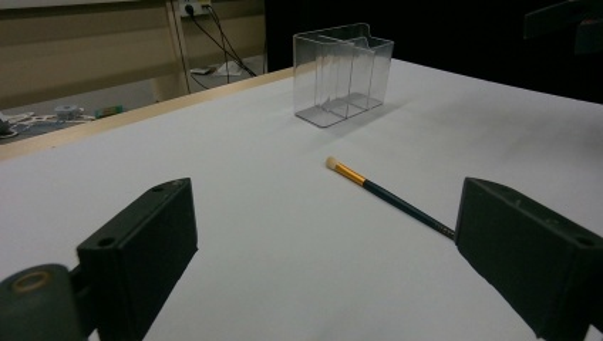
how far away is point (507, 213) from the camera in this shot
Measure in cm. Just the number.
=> 7.7
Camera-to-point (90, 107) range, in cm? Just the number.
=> 187.4
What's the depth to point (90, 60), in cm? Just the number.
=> 131.7
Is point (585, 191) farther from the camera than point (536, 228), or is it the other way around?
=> point (585, 191)
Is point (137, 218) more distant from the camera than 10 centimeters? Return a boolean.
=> false
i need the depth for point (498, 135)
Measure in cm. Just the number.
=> 37.4
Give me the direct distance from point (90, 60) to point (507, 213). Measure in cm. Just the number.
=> 164.4
